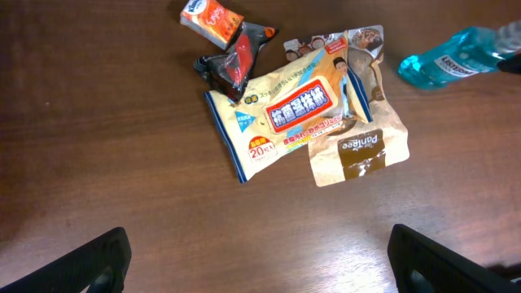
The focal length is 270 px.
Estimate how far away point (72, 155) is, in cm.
34.0
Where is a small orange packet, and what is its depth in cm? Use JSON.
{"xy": [207, 17], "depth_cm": 35.6}
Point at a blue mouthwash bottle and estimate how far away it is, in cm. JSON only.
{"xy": [480, 45], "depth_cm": 32.7}
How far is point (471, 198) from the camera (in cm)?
46.5
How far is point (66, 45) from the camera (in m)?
0.349
